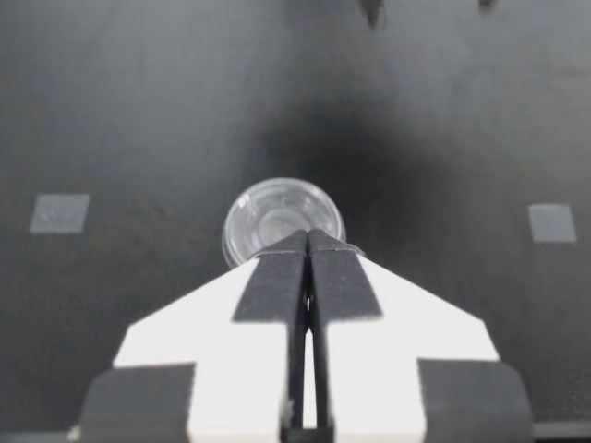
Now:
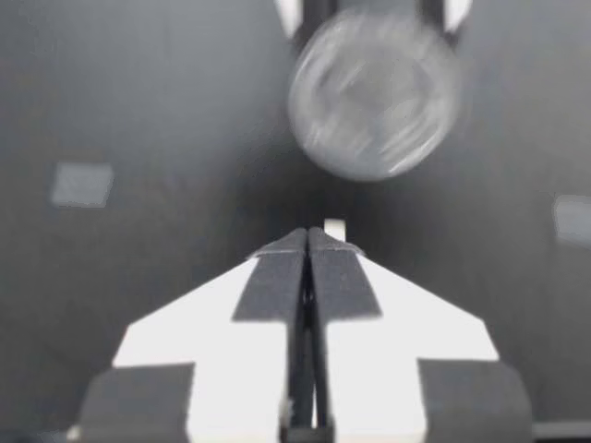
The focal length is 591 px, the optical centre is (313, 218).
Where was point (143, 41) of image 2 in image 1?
[115, 66]
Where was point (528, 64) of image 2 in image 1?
[498, 66]
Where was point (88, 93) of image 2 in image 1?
[62, 123]
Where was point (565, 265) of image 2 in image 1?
[542, 267]
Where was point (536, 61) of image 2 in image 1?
[506, 63]
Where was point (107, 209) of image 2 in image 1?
[86, 238]
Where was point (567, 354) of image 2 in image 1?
[547, 357]
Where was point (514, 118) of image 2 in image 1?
[486, 122]
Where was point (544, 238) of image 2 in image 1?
[520, 241]
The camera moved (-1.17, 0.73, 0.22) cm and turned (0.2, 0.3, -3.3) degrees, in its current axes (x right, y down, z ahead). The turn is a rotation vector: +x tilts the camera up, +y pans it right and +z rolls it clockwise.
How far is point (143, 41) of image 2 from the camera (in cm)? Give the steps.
Same point in image 1: (115, 66)
Lens distortion: small
Without the rotation = (115, 66) rotated by (-0.2, -0.3, 3.3) degrees = (121, 57)
Parallax in x = 121 − 143 = -22 px
Pixels from centre = 121 − 313 = -192 px
Depth = (focal length × move right − pixels from centre × move ahead) / parallax = (591 × (-1.17) − (-192) × 0.22) / (-22) = (-691.47 − (-42.24)) / (-22) = -649.23 / (-22) = 29.5 cm
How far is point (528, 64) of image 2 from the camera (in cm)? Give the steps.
Same point in image 1: (498, 66)
Lens distortion: small
Without the rotation = (498, 66) rotated by (-0.2, -0.3, 3.3) degrees = (503, 79)
Parallax in x = 503 − 528 = -25 px
Pixels from centre = 503 − 313 = 190 px
Depth = (focal length × move right − pixels from centre × move ahead) / parallax = (591 × (-1.17) − 190 × 0.22) / (-25) = (-691.47 − 41.8) / (-25) = -733.27 / (-25) = 29.3 cm
